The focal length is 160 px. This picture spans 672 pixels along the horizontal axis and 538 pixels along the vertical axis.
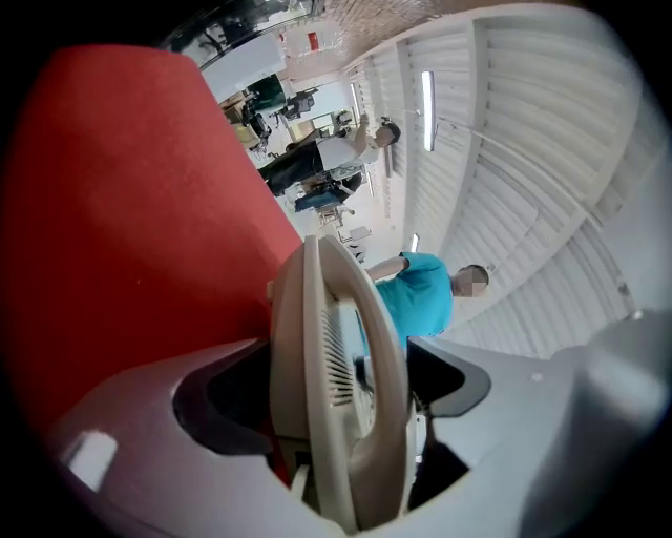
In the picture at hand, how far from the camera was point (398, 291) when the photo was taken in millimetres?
1065

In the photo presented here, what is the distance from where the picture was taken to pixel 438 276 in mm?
1088

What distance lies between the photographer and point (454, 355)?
0.180 feet

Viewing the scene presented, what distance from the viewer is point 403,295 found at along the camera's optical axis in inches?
41.34

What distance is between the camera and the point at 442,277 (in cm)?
109.3

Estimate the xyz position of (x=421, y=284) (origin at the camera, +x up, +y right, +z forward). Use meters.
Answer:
(-0.118, 0.612, 1.078)

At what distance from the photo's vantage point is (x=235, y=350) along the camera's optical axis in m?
0.06

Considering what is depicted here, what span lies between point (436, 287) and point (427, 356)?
3.984ft

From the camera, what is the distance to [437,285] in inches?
42.01

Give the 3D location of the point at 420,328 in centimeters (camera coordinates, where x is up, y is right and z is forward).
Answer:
(-43.7, 59.8, 103.3)

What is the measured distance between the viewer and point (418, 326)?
1.03 meters
